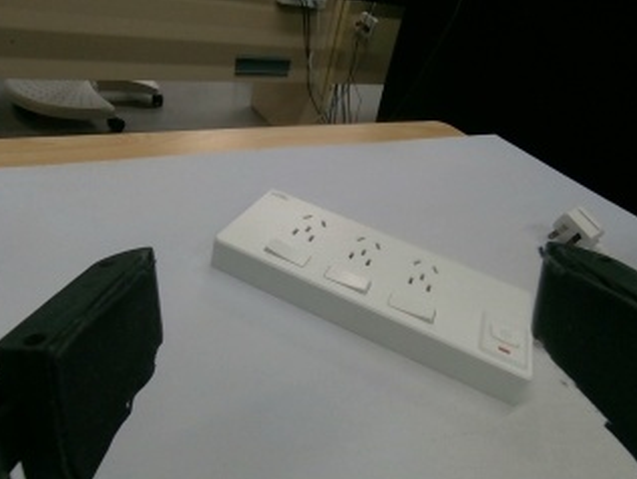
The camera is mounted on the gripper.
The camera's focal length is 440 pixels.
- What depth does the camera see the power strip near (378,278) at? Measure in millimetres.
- 294 millimeters
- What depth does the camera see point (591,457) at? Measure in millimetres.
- 247 millimeters
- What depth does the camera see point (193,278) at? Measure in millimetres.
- 291 millimeters
